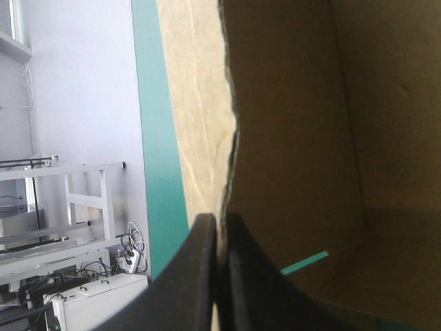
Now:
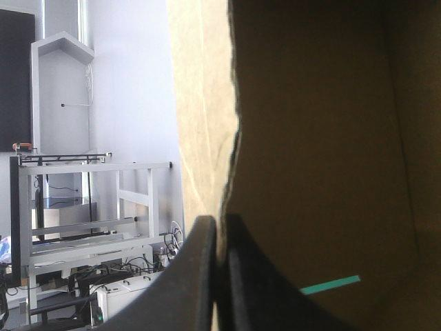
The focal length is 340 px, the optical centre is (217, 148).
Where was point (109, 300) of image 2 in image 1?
[66, 308]
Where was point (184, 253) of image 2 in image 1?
on the gripper
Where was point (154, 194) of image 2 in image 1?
[108, 196]
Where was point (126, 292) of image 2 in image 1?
[84, 297]
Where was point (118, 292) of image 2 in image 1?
[75, 298]
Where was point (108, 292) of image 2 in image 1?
[64, 300]
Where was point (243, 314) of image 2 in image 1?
on the gripper
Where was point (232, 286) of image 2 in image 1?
on the gripper
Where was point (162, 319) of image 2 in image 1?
on the gripper
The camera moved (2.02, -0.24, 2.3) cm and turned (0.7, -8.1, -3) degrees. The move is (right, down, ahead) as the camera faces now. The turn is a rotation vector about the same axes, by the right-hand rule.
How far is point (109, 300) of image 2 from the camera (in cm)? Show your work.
Match in image 1: (66, 308)
Lens distortion: small
With the camera's turn undone = (66, 308) rotated by (-0.7, 8.1, 3) degrees = (112, 298)
Parallax in x = 112 − 109 = 3 px, too small to triangulate
Depth ≈ 265.4 cm
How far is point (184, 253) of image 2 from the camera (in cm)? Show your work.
Match in image 1: it moves with the camera, so can't triangulate
Depth ≈ 8.9 cm
